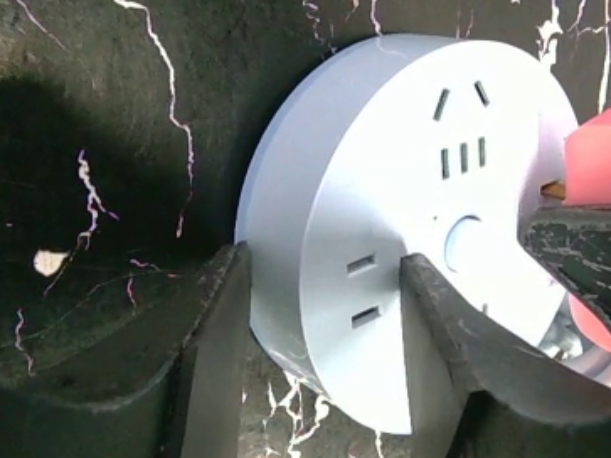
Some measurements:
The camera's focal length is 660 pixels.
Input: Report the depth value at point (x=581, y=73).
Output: It's about 21.9 cm away.
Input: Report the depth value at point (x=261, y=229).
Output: It's about 14.4 cm away.
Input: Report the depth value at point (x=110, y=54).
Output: It's about 13.1 cm away.
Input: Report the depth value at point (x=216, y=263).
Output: It's about 13.6 cm away.
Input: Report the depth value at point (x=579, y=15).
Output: It's about 21.1 cm away.
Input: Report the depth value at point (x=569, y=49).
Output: It's about 21.2 cm away.
